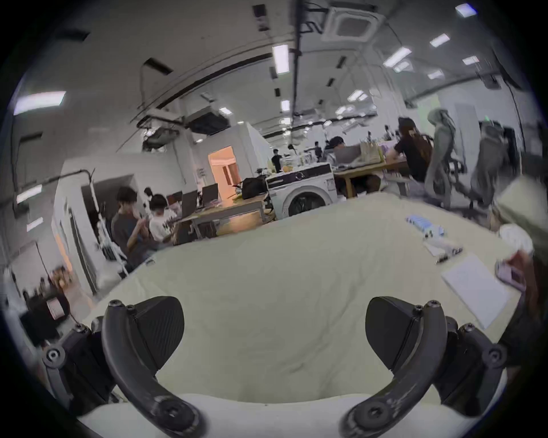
**Please determine how far apart the spot at pixel (x=387, y=119) and the spot at pixel (x=150, y=153) are.
A) 4.55 metres B) 16.53 metres C) 2.38 metres D) 8.67 metres**
D

**I want to know how far the spot at pixel (x=295, y=139) is from the spot at pixel (x=366, y=182).
A) 6.77 metres B) 3.70 metres C) 2.02 metres D) 1.10 metres**
A

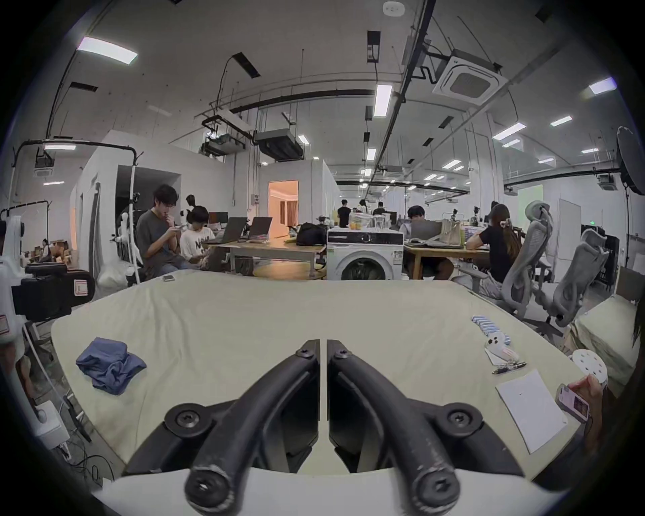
**Please determine how far apart the spot at pixel (x=428, y=383) and the spot at pixel (x=214, y=119) are.
A) 5.65 metres B) 11.20 metres**
A

**I want to know how far the spot at pixel (x=274, y=356) is from the spot at pixel (x=245, y=267).
A) 3.30 metres B) 1.53 metres**
B

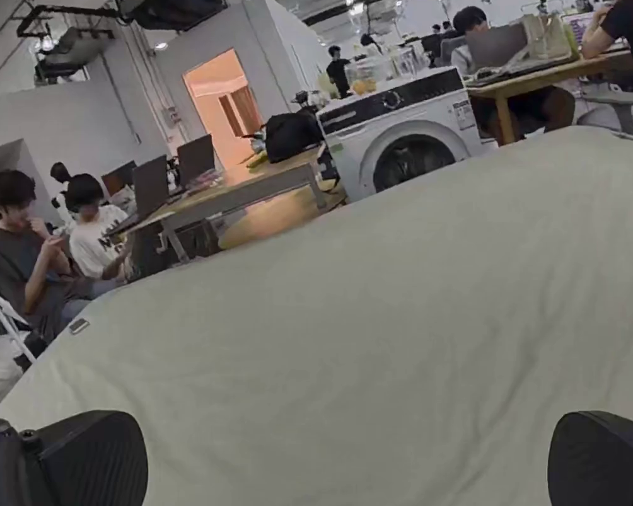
**Please determine how far apart the spot at pixel (x=245, y=91) and the spot at pixel (x=363, y=270) are.
A) 6.44 metres B) 1.95 metres C) 1.08 metres D) 3.54 metres**
A

**I want to know how far the spot at pixel (x=625, y=233) is from the spot at pixel (x=502, y=331).
A) 0.09 metres B) 0.29 metres C) 0.16 metres D) 0.05 metres**
B

